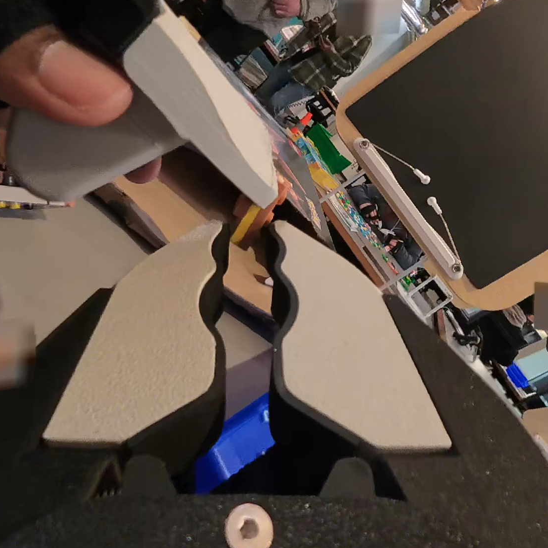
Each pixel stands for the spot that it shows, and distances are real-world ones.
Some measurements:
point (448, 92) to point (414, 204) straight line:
15 centimeters
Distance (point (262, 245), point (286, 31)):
199 centimeters
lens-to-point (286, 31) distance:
202 centimeters
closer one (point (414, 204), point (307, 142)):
point (414, 204)
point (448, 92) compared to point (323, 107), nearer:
point (448, 92)
